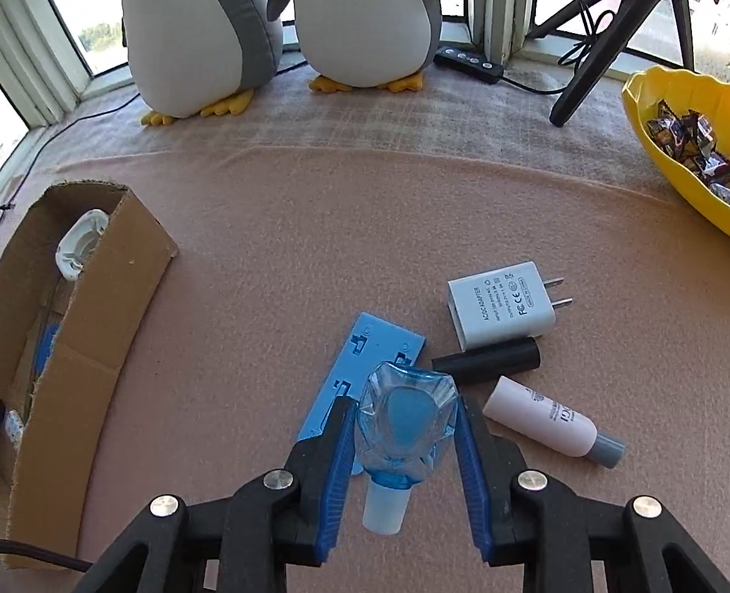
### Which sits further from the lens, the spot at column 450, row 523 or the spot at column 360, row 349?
The spot at column 360, row 349.

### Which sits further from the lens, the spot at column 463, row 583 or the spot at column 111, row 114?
The spot at column 111, row 114.

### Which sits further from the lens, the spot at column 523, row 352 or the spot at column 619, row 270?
The spot at column 619, row 270.

